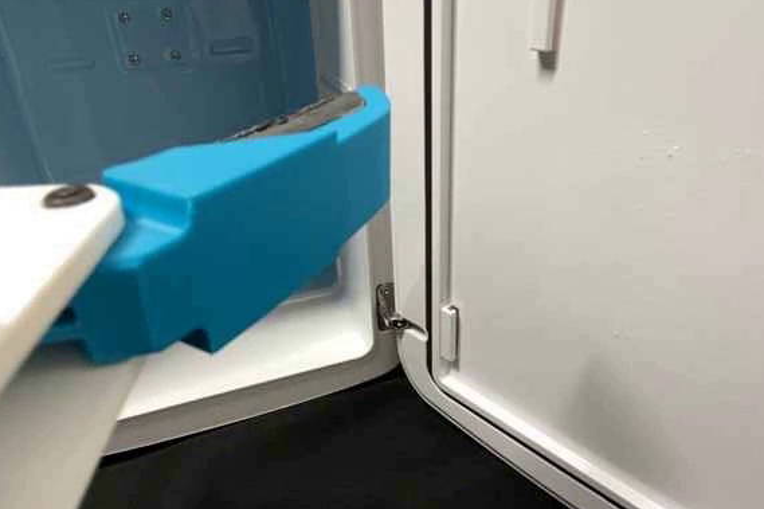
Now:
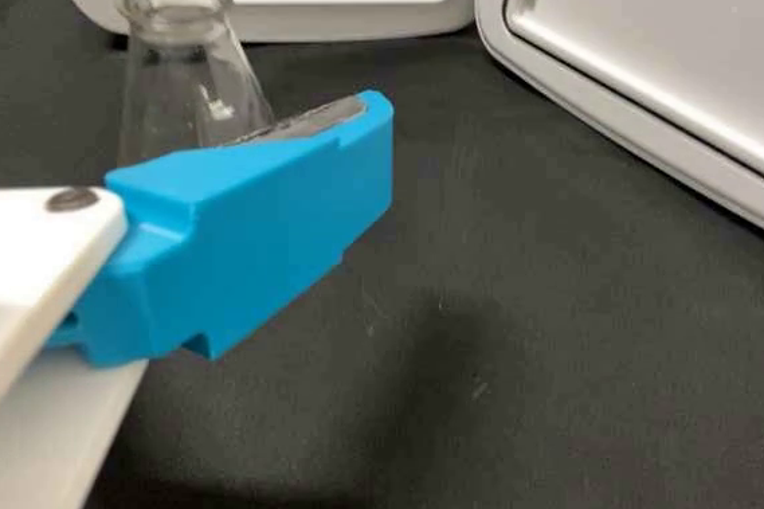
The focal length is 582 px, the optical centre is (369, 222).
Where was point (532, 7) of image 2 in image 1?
[456, 369]
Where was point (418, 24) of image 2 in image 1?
[346, 379]
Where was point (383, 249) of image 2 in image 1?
out of view
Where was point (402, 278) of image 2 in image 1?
out of view
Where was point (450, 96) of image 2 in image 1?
[392, 474]
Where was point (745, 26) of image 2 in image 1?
[675, 433]
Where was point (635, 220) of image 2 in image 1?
out of view
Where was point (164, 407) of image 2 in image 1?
out of view
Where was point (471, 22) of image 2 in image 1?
[399, 367]
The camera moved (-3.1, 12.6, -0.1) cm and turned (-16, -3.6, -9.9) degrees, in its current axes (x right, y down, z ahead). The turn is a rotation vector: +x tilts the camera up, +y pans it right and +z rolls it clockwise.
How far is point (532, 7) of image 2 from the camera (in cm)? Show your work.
In image 1: (456, 369)
Lens distortion: small
With the camera's turn undone = (456, 369) rotated by (16, 3.6, 9.9) degrees = (478, 220)
Disparity in y = 220 − 7 = 213 px
Pixels from centre = 220 − 222 = -2 px
Depth = (focal length × move down − pixels from centre × move ahead) ÷ disparity = (582 × 12.6 − (-2) × (-0.1)) ÷ 213 = (7333.2 − 0.2) ÷ 213 = 7333 ÷ 213 = 34.4 cm
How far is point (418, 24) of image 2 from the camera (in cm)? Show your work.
In image 1: (346, 379)
Lens distortion: small
With the camera's turn undone = (346, 379) rotated by (16, 3.6, 9.9) degrees = (371, 211)
Disparity in y = 211 − 24 = 187 px
Pixels from centre = 211 − 222 = -11 px
Depth = (focal length × move down − pixels from centre × move ahead) ÷ disparity = (582 × 12.6 − (-11) × (-0.1)) ÷ 187 = (7333.2 − 1.1) ÷ 187 = 7332.1 ÷ 187 = 39.2 cm
